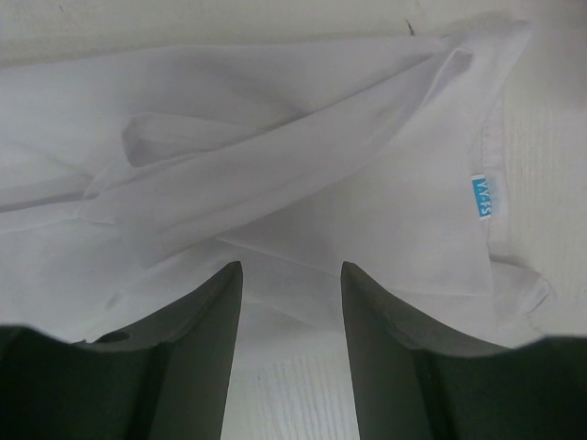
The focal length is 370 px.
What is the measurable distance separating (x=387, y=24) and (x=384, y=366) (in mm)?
174

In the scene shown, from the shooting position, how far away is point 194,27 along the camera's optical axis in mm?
183

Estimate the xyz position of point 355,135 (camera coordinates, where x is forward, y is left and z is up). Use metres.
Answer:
(0.196, -0.033, 0.045)

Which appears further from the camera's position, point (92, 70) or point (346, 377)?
point (346, 377)

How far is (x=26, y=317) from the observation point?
0.202 meters

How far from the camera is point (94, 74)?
18.2 cm

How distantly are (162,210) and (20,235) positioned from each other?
0.256ft

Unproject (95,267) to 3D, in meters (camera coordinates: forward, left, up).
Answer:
(0.199, 0.108, -0.026)

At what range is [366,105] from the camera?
0.638 feet

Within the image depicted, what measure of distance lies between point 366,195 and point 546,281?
0.397 ft

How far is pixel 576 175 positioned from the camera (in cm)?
21.1

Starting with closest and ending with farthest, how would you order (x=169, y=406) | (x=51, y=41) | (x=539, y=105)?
(x=169, y=406) → (x=51, y=41) → (x=539, y=105)

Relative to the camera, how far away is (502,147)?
8.05 inches

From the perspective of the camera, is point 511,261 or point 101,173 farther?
point 511,261

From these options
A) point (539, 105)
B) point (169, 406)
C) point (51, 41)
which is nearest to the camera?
point (169, 406)

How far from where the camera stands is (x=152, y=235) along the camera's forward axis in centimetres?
19.3

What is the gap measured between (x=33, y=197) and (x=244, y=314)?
0.128 metres

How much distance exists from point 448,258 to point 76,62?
222 millimetres

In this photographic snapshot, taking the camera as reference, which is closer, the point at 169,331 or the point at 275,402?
the point at 169,331

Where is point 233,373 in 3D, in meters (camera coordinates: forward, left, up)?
(0.216, 0.036, -0.092)

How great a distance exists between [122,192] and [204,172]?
0.043 m

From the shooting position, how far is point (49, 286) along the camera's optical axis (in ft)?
0.655

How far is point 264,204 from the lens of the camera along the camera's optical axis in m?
0.197
